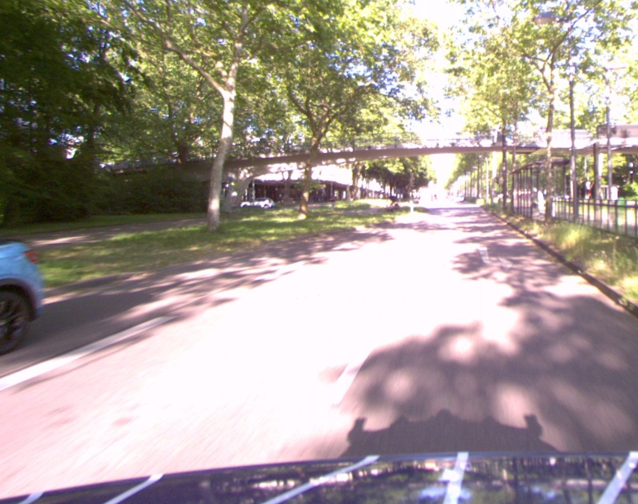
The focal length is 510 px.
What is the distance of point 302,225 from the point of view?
26.5 metres

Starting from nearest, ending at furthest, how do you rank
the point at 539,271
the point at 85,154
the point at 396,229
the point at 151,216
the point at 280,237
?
the point at 539,271, the point at 280,237, the point at 396,229, the point at 85,154, the point at 151,216

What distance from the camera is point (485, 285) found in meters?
8.79

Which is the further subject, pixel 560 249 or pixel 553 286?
pixel 560 249

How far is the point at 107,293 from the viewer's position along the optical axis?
1129 centimetres

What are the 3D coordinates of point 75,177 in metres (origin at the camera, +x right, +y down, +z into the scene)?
(-9.73, -3.33, 25.38)

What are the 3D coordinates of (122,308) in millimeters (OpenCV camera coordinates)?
(-2926, 843, 9635)

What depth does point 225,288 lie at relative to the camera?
10833 millimetres

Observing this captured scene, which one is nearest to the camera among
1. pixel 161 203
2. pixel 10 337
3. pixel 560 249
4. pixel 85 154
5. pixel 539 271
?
pixel 10 337

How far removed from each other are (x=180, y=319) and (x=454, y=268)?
5663 mm

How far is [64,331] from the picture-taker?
27.2 feet

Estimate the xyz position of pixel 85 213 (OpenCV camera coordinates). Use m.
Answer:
(-11.50, -2.27, 31.46)

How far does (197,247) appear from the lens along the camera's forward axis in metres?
17.6

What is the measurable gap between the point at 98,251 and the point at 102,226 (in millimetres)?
10691

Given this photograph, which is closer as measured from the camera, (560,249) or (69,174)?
(560,249)

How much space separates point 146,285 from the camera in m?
11.9

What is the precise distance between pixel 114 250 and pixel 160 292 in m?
6.92

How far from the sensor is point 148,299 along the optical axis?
10.3 meters

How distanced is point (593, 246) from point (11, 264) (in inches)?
352

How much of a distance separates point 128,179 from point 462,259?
38.5 meters

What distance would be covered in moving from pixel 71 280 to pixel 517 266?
9.05 metres

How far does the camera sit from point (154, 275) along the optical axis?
13.0m

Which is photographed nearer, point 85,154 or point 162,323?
point 162,323
